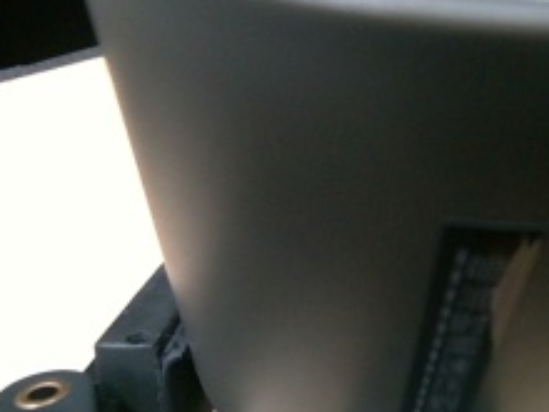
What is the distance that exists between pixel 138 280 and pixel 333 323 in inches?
12.39

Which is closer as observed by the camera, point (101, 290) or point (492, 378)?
point (492, 378)

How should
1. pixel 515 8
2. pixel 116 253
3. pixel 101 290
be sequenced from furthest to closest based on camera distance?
pixel 116 253 → pixel 101 290 → pixel 515 8

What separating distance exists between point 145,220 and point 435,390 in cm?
35.1

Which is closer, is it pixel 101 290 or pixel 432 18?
pixel 432 18

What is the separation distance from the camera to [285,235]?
0.136 feet

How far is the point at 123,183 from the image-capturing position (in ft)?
1.34

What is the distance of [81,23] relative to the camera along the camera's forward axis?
144.7cm

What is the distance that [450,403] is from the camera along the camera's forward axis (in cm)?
4.8

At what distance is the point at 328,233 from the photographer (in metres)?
0.04

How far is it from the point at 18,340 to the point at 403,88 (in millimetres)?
330

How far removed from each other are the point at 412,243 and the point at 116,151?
421mm

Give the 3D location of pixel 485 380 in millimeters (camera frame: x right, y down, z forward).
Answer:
(19, 16, 46)

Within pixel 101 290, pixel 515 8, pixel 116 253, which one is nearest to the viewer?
pixel 515 8

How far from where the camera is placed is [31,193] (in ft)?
1.31

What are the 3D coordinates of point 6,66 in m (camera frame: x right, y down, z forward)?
(-0.633, -0.330, 1.391)

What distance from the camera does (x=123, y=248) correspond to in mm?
365

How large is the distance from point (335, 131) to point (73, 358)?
1.007ft

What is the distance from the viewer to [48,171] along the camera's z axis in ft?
1.37

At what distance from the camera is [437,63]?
30mm

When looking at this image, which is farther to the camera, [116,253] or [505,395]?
[116,253]

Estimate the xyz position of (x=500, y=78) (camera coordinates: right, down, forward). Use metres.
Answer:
(0.013, -0.007, 0.030)
